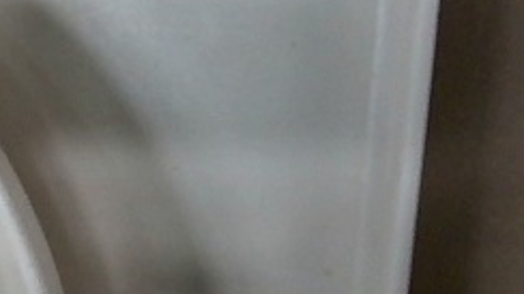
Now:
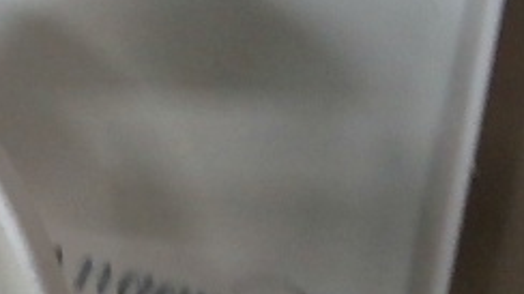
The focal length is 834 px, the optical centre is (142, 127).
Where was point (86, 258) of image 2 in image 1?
out of view
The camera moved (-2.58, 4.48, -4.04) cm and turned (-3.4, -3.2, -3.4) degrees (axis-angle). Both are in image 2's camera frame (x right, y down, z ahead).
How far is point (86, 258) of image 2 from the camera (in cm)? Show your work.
Match in image 1: out of view, so can't triangulate
Depth by eye ~ 24.3 cm
